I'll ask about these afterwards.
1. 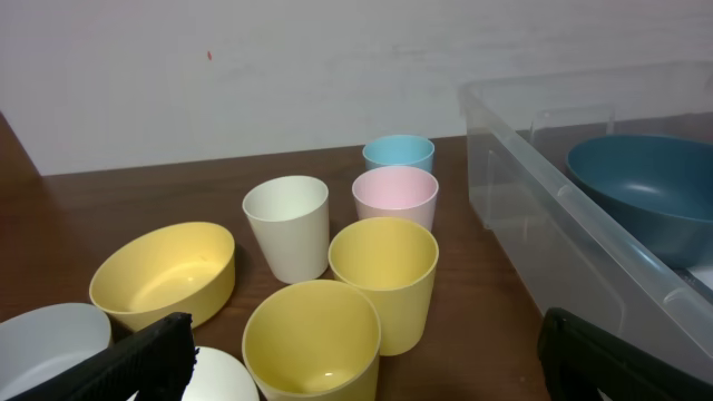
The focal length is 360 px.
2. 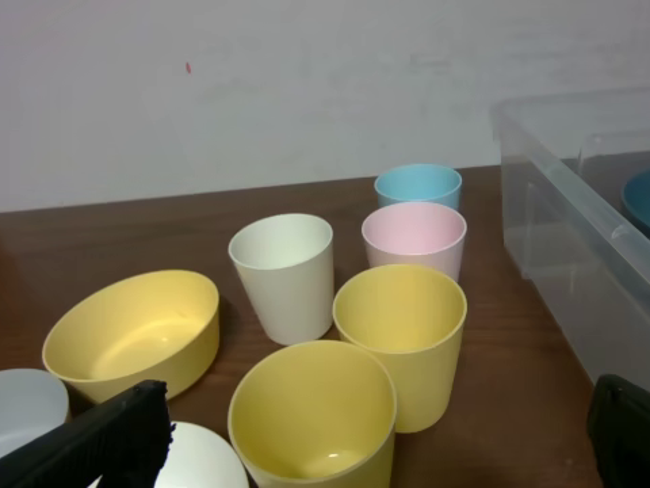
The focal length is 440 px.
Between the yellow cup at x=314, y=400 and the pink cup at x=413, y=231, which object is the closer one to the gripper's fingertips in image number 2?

The yellow cup.

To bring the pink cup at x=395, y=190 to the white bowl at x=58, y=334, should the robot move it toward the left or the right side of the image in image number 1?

Left.

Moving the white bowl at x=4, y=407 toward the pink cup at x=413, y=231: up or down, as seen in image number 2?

Up.

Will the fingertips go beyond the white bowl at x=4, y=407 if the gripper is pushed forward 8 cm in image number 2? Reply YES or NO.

NO.

